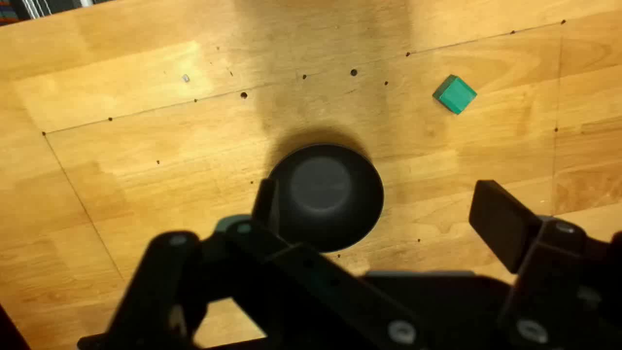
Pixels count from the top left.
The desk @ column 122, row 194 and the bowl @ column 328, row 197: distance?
I'd say 28.7 centimeters.
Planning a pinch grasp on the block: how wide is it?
Something like 4.3 centimeters.
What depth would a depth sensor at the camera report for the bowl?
Its depth is about 50.3 centimeters.
